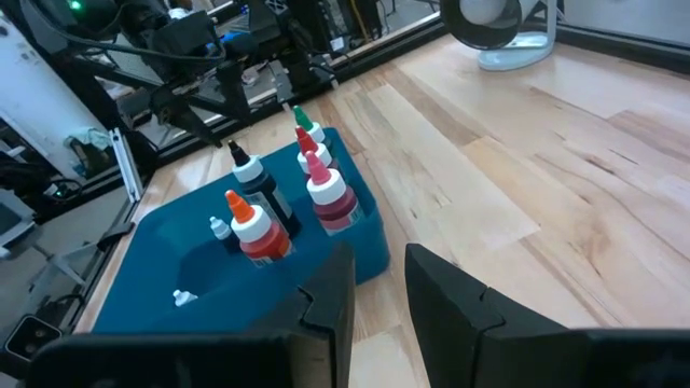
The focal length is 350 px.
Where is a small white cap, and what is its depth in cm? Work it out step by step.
Location: (327, 193)
Edge pixels: (310, 195), (342, 179)
Span in the image = sqrt((342 - 310)^2 + (195 - 179)^2) = 36 px
Real span ≈ 2.6 cm
Depth = focal length * real span / span in the image = 350 * 2.6 / 36 = 25.3 cm
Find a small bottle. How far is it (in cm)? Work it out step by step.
Location: (339, 210)
Edge pixels: (309, 152), (347, 227)
Span in the image = sqrt((347 - 309)^2 + (227 - 152)^2) = 84 px
Real span ≈ 6.3 cm
Depth = focal length * real span / span in the image = 350 * 6.3 / 84 = 26.2 cm
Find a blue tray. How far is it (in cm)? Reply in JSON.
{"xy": [176, 259], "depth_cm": 41.3}
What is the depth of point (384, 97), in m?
0.574
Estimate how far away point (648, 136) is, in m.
0.307
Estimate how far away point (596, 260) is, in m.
0.240
